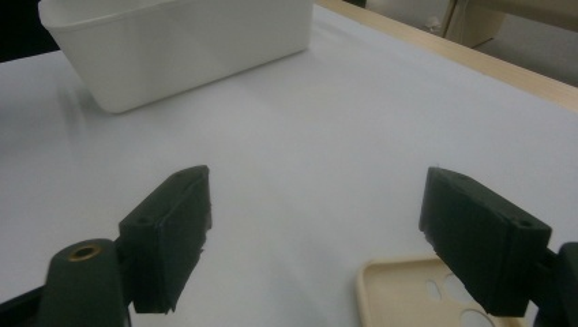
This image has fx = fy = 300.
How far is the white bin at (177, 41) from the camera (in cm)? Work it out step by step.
Actual span ≈ 22.9 cm
Edge pixels: (66, 56), (286, 56)
Apparent span = 286 - 66 = 220 px
Depth = focal length * actual span / apparent span = 300 * 22.9 / 220 = 31.2 cm
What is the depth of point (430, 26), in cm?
208.1
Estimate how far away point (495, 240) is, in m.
0.069
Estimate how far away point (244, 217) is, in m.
0.215
